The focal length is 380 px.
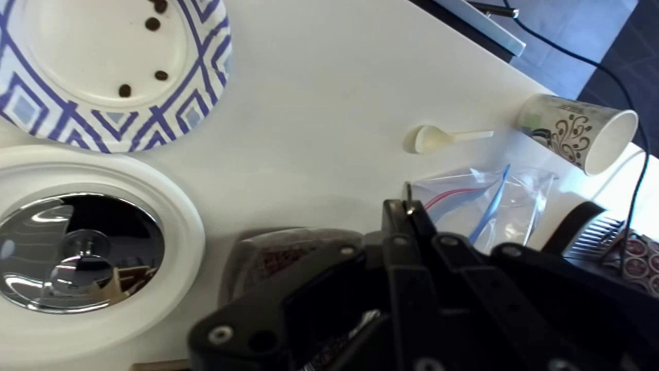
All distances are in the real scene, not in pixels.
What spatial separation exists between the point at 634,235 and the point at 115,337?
1086mm

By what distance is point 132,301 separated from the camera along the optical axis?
0.369 metres

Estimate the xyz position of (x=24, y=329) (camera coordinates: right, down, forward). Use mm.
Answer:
(-273, 126, 335)

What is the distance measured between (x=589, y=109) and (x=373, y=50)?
0.288m

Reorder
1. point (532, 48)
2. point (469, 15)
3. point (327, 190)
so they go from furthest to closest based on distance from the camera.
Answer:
point (532, 48) > point (469, 15) > point (327, 190)

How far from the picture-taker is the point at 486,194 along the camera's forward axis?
0.475m

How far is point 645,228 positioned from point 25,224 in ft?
4.292

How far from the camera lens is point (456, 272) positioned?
0.353 ft

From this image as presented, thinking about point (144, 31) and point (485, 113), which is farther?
point (485, 113)

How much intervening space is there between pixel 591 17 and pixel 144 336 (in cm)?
224.9

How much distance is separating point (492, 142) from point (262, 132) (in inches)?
13.32

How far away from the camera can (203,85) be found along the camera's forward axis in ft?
0.937

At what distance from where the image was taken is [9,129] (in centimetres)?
26.7

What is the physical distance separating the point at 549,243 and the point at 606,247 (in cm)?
19.7

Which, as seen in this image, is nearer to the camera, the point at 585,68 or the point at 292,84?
the point at 292,84

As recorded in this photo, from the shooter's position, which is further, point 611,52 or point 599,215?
point 611,52

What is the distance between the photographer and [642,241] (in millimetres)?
915

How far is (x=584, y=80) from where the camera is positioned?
81.02 inches

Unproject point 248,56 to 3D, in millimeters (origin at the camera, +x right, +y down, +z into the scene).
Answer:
(-71, -110, 320)

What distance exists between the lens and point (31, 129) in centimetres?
23.9

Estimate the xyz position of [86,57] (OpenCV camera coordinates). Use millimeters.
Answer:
(-171, -90, 263)

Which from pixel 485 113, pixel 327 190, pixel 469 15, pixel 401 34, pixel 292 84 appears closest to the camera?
pixel 292 84

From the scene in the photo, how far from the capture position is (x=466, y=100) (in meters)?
0.467
